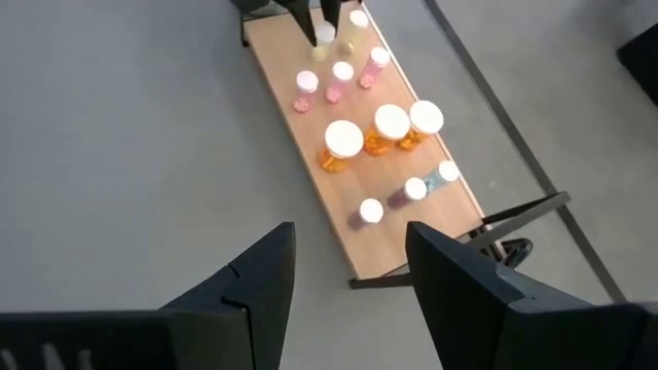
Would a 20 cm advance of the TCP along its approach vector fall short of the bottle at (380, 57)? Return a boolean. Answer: true
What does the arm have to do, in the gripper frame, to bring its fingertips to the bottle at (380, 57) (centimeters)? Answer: right by 6.1 cm, up by 6.1 cm and forward by 36.5 cm
